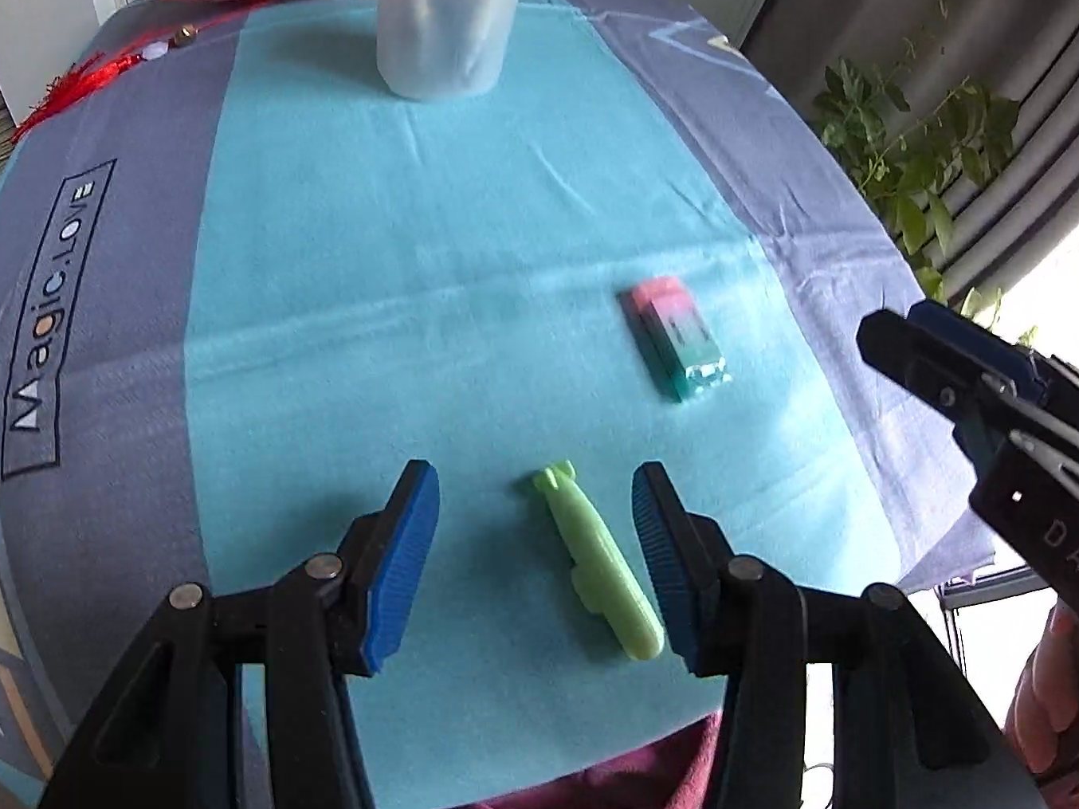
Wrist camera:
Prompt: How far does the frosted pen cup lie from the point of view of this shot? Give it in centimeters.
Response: 17.9 cm

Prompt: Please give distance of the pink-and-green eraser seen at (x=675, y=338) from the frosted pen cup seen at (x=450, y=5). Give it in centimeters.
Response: 17.7 cm

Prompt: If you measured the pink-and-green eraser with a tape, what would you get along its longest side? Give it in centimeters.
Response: 4.7 cm

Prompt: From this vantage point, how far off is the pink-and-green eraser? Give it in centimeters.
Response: 17.4 cm

